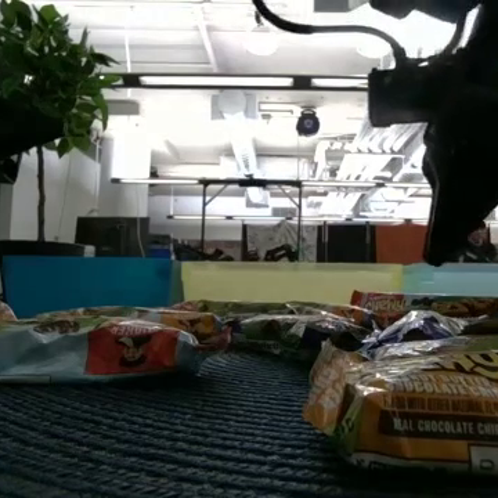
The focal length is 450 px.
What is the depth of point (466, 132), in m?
0.235
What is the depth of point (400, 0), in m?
0.292
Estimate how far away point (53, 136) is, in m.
0.402
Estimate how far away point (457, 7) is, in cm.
28.5
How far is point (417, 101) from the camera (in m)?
0.305
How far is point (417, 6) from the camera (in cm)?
29.3
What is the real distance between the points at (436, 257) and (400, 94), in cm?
11.1
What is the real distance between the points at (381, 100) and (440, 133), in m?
0.085
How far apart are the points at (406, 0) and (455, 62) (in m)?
0.051
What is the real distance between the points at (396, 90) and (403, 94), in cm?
0.7
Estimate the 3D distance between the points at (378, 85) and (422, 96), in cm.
3.3
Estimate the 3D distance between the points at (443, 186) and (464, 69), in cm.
7.9
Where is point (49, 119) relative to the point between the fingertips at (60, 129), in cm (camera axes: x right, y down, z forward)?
-0.6, -0.7, -0.7
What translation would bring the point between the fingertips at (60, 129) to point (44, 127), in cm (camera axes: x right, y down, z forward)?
-0.9, 0.1, -0.9
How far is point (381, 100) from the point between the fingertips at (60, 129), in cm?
28.1
